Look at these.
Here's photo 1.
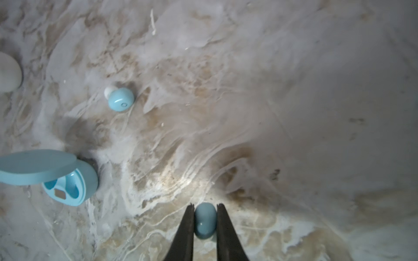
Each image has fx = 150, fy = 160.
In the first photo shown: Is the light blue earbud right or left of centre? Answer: left
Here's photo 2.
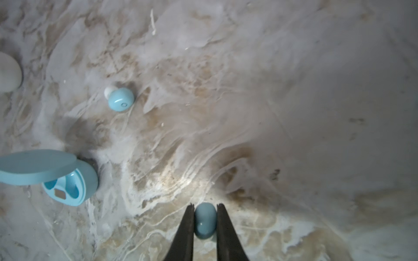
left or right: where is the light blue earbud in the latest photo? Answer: left
